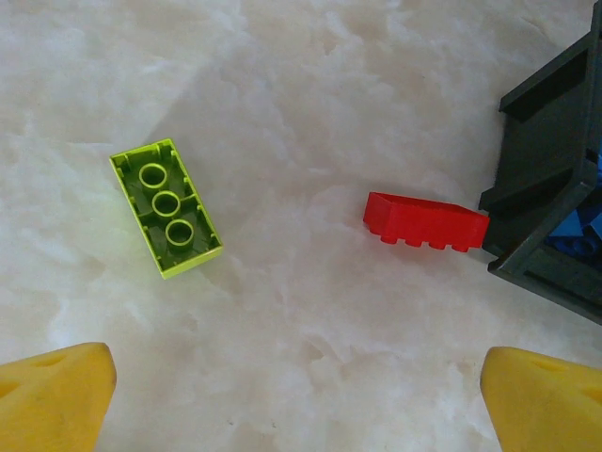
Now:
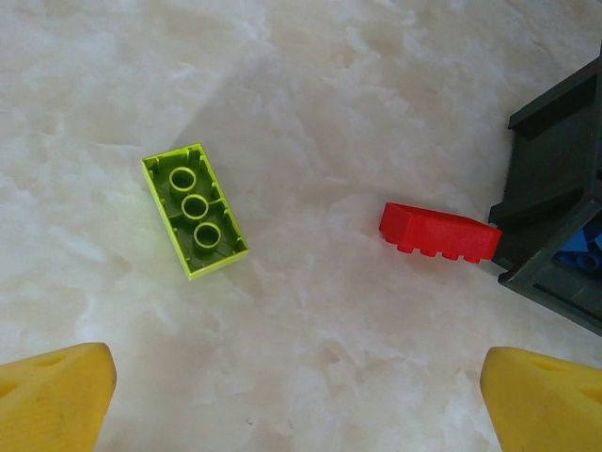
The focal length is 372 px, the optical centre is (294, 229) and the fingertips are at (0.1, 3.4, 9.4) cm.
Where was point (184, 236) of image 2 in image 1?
[159, 234]
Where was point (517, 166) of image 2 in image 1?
[509, 149]
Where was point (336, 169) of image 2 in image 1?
[317, 160]
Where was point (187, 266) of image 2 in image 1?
[159, 264]
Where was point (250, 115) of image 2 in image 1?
[226, 107]
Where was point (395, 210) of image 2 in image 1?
[378, 200]
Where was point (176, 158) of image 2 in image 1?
[146, 155]
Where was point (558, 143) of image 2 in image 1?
[549, 124]
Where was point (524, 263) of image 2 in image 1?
[514, 250]
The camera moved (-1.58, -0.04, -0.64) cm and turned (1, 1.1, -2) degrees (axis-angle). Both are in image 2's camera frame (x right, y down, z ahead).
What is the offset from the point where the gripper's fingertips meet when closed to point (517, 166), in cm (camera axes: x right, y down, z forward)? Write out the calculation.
Match in image 1: (509, 149)
Lens distortion: small
Without the rotation = (509, 149) rotated by (-1, -1.1, 2) degrees = (501, 164)
Disparity in x = 501 - 517 = -16 px
Pixels from centre = 501 - 294 = 207 px
Depth = (focal length * move right - pixels from centre * move ahead) / disparity = (372 * (-1.58) - 207 * (-0.64)) / (-16) = (-587.76 - (-132.48)) / (-16) = -455.28 / (-16) = 28.5 cm
Right of the camera: about 17.3 cm
Down from the camera: about -4.9 cm
From the fingertips = (right, down, depth) - fingertips = (17.3, -4.9, 28.5) - (0.1, 3.4, 9.4) = (17.2, -8.3, 19.1) cm
If I closed now, would that point be between the fingertips? no
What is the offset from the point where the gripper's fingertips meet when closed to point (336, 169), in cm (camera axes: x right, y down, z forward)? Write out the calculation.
Match in image 1: (317, 160)
Lens distortion: small
Without the rotation = (317, 160) rotated by (-1, -1.1, 2) degrees = (312, 167)
Disparity in x = 312 - 336 = -24 px
Pixels from centre = 312 - 294 = 18 px
Depth = (focal length * move right - pixels from centre * move ahead) / disparity = (372 * (-1.58) - 18 * (-0.64)) / (-24) = (-587.76 - (-11.52)) / (-24) = -576.24 / (-24) = 24.0 cm
Right of the camera = (x - centre x) * depth / focal length = (336 - 294) * 24.0 / 372 = 2.7 cm
Down from the camera = (y - centre y) * depth / focal length = (169 - 229) * 24.0 / 372 = -3.9 cm
From the fingertips = (right, down, depth) - fingertips = (2.7, -3.9, 24.0) - (0.1, 3.4, 9.4) = (2.6, -7.3, 14.6) cm
If I closed now, would that point be between the fingertips? no
